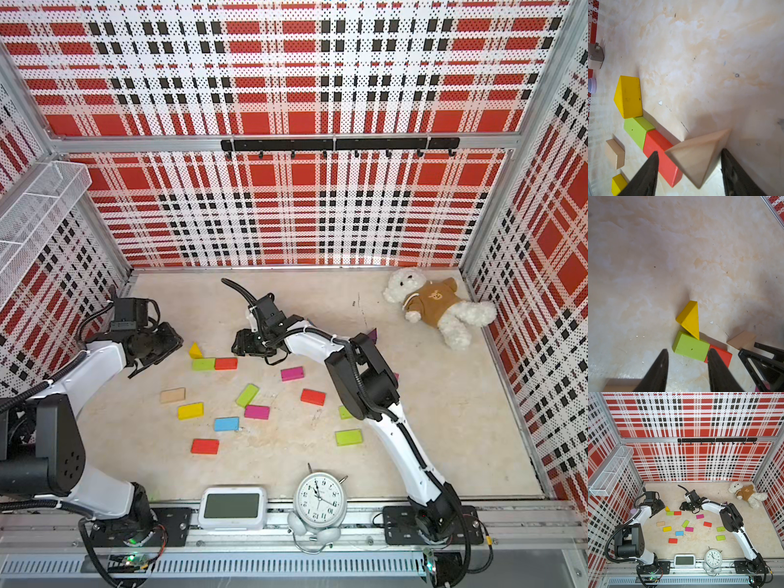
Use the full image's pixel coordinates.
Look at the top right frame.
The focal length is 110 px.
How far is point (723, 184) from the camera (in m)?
0.097
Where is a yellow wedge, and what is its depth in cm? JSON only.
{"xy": [629, 96], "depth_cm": 16.0}
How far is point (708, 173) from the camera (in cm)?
7.9
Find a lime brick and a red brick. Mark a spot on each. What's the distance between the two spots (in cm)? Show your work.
Lime brick: pixel (637, 130), depth ≈ 15.5 cm
Red brick: pixel (659, 144), depth ≈ 12.9 cm
Offset across the image ≈ 3.9 cm
Depth offset = 15.5 - 12.9 = 2.6 cm
Straight-line distance = √(offset across the image² + depth offset²) = √(3.9² + 2.6²) = 4.7 cm
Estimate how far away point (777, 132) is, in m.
0.075
